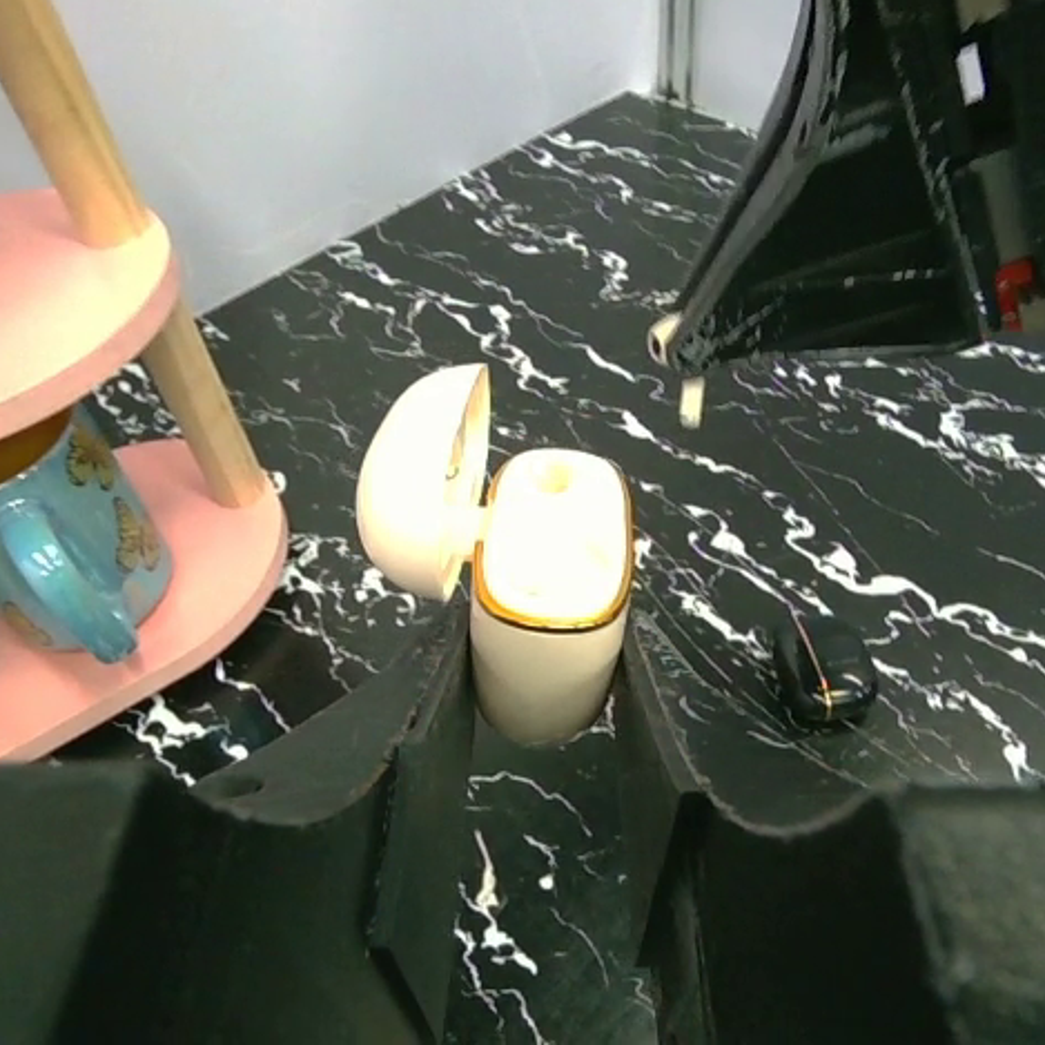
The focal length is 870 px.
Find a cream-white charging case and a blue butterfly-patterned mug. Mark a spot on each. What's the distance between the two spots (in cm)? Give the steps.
Cream-white charging case: pixel (547, 544), depth ≈ 12.6 cm
Blue butterfly-patterned mug: pixel (38, 515), depth ≈ 35.7 cm
Offset in the image plane ≈ 21.2 cm
Depth offset = 35.7 - 12.6 = 23.1 cm
Total distance = √(offset in the image plane² + depth offset²) = √(21.2² + 23.1²) = 31.4 cm
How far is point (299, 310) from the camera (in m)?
0.672
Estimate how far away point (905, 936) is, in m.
0.036
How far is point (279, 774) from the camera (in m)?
0.076
